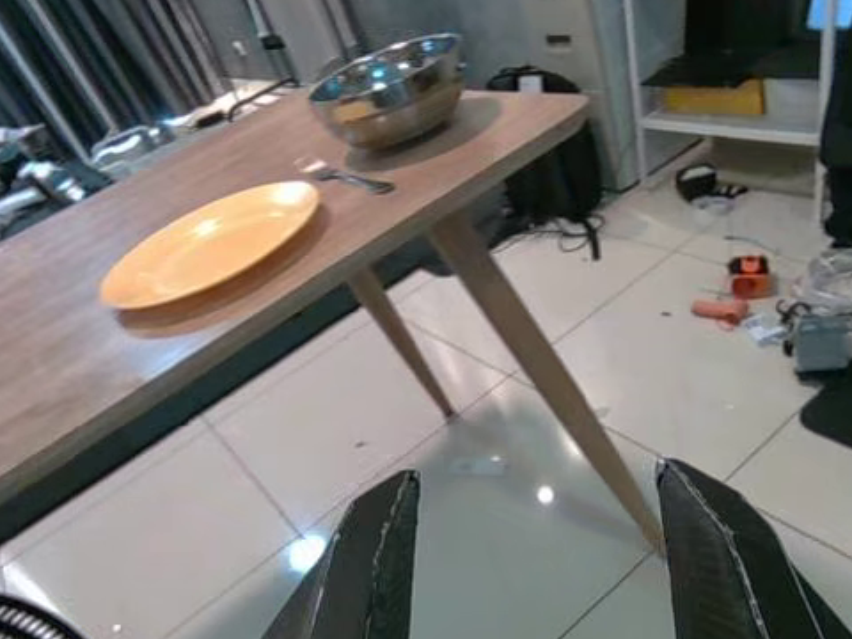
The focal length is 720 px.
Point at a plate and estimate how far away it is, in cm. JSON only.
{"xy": [236, 229], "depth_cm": 67.5}
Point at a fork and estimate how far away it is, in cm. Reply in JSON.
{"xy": [316, 167], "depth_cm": 75.3}
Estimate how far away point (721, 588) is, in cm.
8.3
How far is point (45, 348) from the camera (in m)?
0.600
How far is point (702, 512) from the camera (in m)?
0.093
